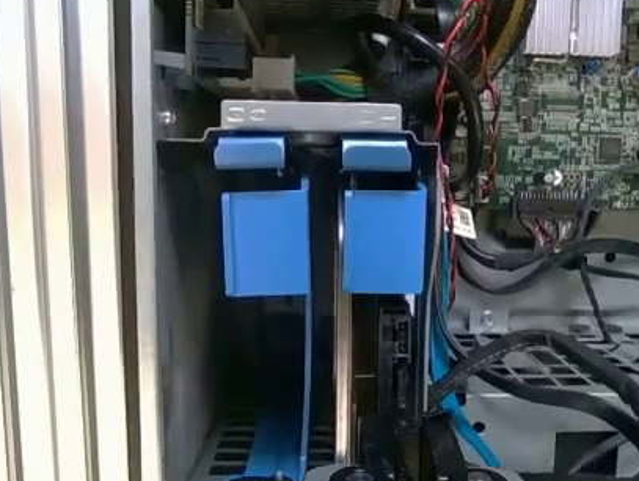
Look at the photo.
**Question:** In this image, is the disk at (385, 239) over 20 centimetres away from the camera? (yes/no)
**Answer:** no

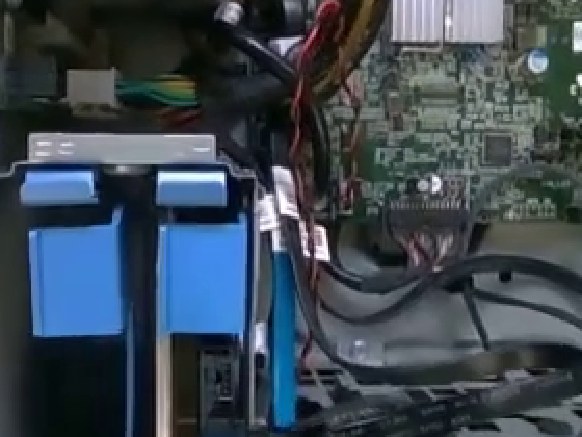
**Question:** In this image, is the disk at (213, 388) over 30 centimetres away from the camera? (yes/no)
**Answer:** no

